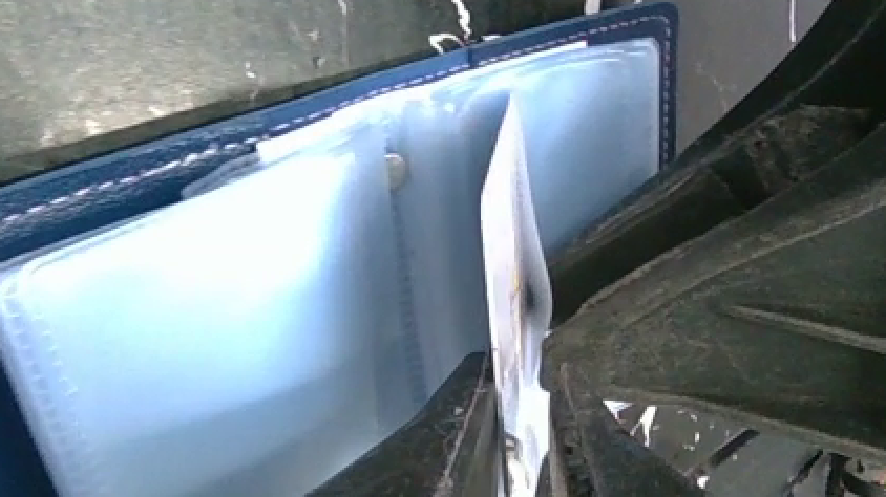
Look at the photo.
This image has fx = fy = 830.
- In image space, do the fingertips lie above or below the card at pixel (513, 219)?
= below
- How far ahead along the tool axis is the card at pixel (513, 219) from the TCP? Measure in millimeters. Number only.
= 20
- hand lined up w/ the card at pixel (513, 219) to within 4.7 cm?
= yes
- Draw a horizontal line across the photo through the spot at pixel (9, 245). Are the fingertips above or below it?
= below
